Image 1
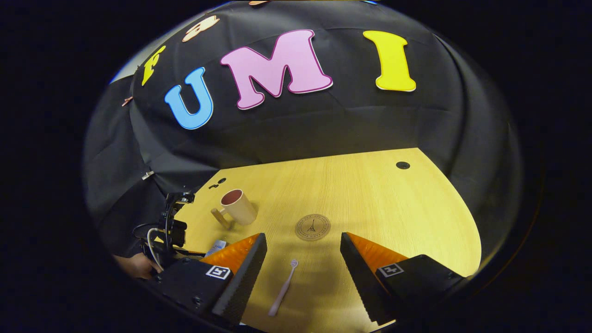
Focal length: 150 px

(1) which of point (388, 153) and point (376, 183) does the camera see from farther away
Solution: Point (388, 153).
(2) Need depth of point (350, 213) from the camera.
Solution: Approximately 34.2cm.
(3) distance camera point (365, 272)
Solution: Approximately 7.2cm.
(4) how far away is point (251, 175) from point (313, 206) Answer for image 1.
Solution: Approximately 36.4cm.
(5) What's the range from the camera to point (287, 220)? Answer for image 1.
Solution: Approximately 38.0cm.
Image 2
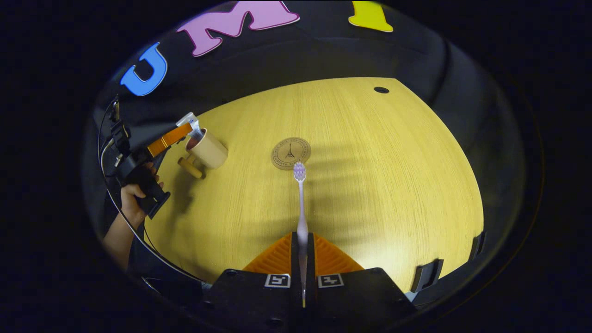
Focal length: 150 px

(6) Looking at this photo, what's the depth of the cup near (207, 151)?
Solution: Approximately 30.6cm.
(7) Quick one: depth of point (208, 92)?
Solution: Approximately 45.1cm.
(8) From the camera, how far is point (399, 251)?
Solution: Approximately 16.7cm.
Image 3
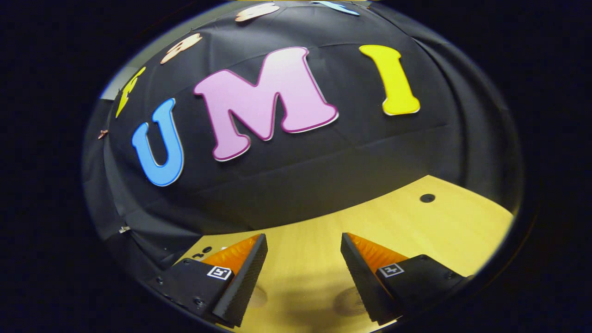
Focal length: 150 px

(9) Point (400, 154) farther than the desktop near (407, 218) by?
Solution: Approximately 9.9cm.
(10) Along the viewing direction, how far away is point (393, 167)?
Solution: Approximately 41.9cm.
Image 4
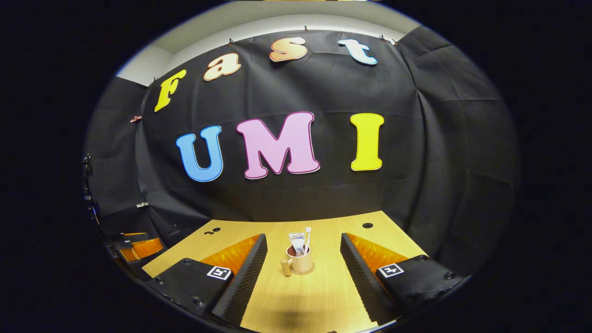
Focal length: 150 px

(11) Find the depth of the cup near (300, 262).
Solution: Approximately 37.3cm.
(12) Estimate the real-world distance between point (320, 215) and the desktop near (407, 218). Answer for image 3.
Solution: Approximately 28.8cm.
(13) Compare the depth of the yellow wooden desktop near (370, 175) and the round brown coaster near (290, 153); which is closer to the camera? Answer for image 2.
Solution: The yellow wooden desktop.
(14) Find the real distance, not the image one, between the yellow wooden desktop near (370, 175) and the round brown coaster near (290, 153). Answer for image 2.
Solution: Approximately 17.3cm.
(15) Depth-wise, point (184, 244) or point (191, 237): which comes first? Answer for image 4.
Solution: Point (184, 244).
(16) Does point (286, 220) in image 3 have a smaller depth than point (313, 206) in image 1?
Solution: No.
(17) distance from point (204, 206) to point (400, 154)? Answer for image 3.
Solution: Approximately 70.4cm.
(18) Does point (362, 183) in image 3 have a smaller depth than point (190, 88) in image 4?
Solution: Yes.
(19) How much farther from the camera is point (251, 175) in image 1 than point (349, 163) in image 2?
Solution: 37.5cm.
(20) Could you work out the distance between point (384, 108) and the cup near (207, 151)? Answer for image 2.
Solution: Approximately 48.1cm.
